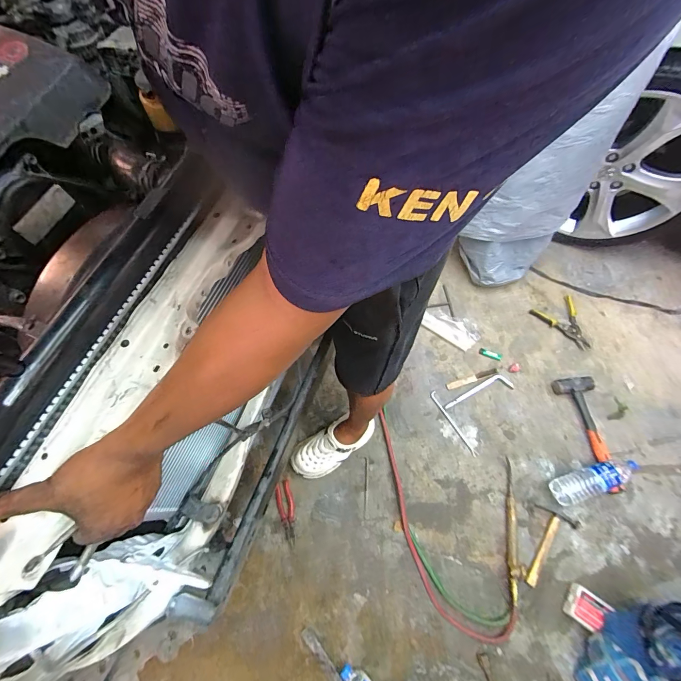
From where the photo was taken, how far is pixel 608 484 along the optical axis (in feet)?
3.545

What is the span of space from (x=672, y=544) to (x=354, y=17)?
1.607 meters

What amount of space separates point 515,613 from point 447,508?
31.3 cm

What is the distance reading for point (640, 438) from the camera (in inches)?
46.78

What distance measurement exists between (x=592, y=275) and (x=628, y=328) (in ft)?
0.850

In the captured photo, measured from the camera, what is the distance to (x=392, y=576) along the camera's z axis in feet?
3.343

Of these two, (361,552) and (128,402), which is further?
(361,552)

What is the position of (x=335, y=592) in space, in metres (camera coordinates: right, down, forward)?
(-0.015, 0.739, 0.997)

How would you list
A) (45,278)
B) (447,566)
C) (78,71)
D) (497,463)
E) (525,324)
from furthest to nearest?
(525,324)
(497,463)
(447,566)
(78,71)
(45,278)

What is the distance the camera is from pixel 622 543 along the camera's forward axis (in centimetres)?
106.9

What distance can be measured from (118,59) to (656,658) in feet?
5.700

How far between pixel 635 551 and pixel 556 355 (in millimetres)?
652

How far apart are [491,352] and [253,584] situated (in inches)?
43.80

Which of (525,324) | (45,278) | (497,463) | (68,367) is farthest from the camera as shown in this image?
(525,324)

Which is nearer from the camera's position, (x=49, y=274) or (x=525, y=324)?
(x=49, y=274)

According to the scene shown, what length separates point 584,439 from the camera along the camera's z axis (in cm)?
118.0

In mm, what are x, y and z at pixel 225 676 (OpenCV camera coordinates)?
(-315, 919, 930)

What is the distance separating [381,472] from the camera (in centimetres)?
113.7

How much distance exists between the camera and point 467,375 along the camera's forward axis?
1.265 m

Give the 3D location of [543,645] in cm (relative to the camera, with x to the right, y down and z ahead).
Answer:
(57.1, 85.7, 95.6)

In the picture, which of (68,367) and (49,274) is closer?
(68,367)

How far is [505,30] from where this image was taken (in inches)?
4.07

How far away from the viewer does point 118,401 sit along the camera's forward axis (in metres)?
0.400
